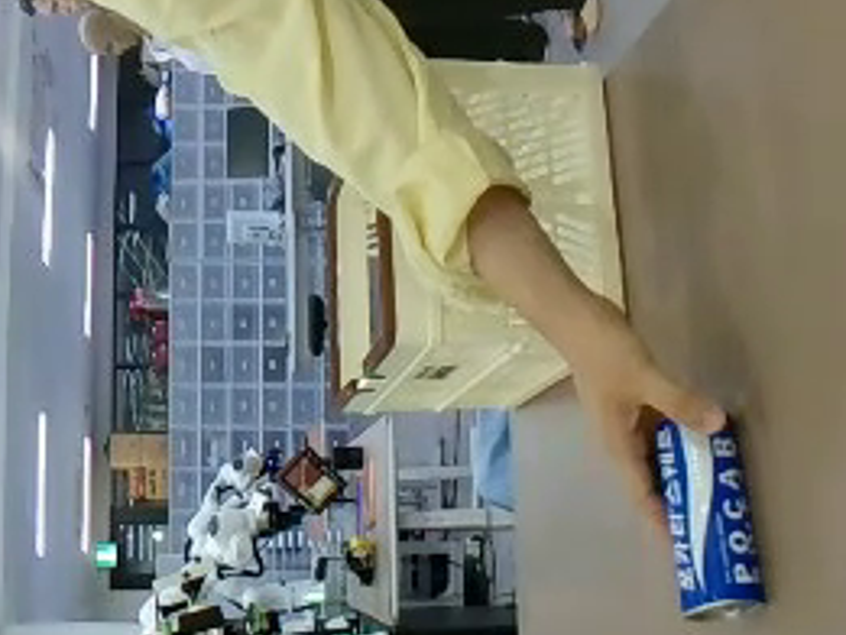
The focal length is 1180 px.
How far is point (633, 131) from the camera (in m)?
0.868
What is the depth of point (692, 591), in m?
0.682
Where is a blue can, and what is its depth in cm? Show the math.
Position in the image: (698, 461)
Edges: (695, 433), (725, 612)
Size in pixels = sqrt((725 - 695)**2 + (612 - 433)**2) = 181 px
Physical size ~ 11.1 cm
Depth = focal length * physical size / size in pixels = 1180 * 11.1 / 181 = 72.4 cm
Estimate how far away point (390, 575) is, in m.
2.752
